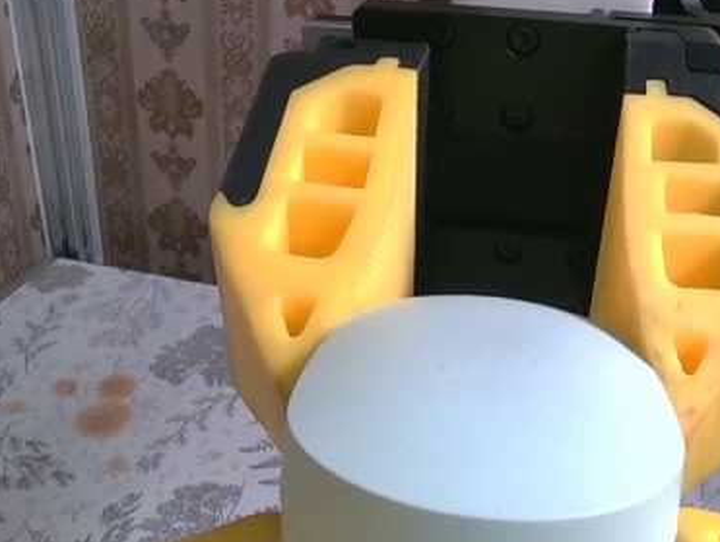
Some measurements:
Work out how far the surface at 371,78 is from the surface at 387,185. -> 2.4 centimeters
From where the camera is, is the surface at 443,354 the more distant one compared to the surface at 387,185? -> Nope
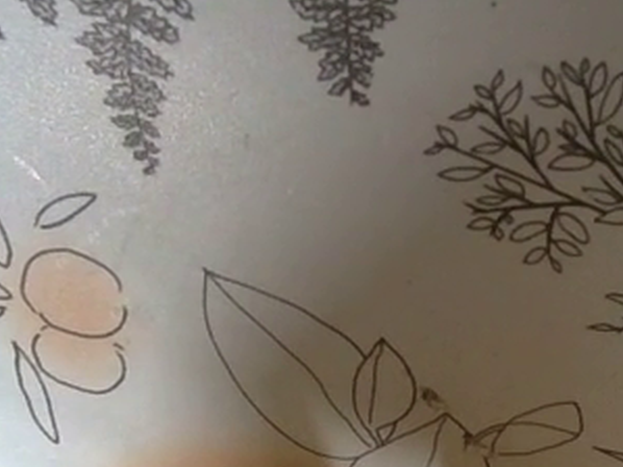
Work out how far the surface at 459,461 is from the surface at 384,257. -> 2.6 centimeters
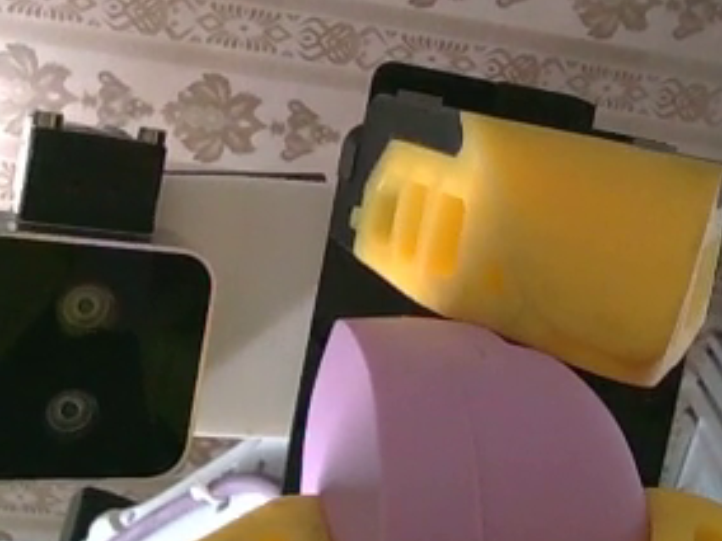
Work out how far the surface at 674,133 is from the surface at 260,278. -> 62.0 centimeters
